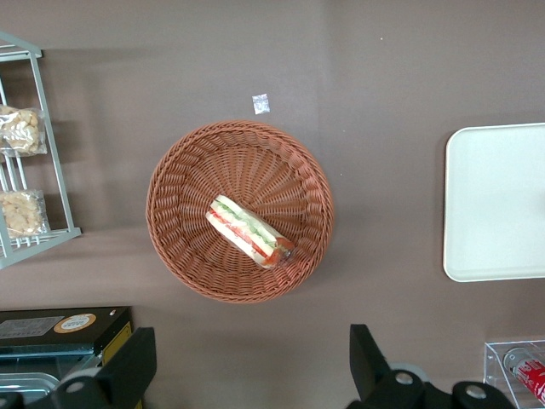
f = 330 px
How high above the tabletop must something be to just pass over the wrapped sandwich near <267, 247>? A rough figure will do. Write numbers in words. Twelve centimetres.
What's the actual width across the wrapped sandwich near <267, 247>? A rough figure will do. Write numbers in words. Five centimetres.
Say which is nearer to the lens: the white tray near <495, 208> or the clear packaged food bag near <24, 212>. The clear packaged food bag.
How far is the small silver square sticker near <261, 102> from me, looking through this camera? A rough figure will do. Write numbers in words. Fifty-four centimetres.
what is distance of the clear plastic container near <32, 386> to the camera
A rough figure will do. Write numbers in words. Forty-seven centimetres.
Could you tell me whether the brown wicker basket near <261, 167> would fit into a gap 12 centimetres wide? No.
